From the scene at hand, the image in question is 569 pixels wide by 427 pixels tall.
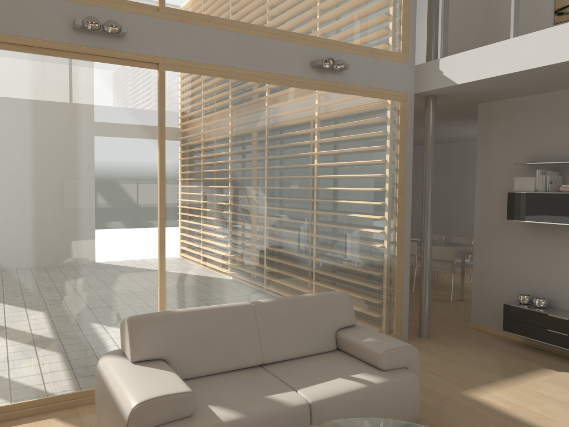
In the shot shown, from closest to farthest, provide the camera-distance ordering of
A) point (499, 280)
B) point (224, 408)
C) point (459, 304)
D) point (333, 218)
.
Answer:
point (224, 408)
point (333, 218)
point (499, 280)
point (459, 304)

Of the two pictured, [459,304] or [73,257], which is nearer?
[73,257]

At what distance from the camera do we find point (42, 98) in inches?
139

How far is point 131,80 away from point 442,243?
622cm

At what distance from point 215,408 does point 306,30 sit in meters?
3.38

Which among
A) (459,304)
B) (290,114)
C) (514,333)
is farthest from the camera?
(459,304)

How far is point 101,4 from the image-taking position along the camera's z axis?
367cm

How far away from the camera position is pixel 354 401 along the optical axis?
3071 mm

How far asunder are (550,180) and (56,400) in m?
4.85

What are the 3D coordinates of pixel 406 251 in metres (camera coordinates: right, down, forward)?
(1.33, 0.41, 5.37)

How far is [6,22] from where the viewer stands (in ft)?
11.1

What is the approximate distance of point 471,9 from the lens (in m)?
5.97

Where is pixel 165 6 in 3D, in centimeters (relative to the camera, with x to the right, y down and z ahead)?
(-95, -164, 391)

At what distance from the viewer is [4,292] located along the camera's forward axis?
3.47 meters

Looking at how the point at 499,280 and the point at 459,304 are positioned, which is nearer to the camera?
the point at 499,280

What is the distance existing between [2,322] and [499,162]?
5.16m

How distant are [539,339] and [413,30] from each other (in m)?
3.46

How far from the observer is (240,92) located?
4.28m

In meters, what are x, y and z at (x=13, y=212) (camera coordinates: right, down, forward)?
(-1.92, -0.01, 3.48)

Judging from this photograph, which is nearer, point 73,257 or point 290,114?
point 73,257

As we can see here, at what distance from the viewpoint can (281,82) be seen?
448 cm

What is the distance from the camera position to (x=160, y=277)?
401 cm

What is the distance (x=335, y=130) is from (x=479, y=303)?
2881mm
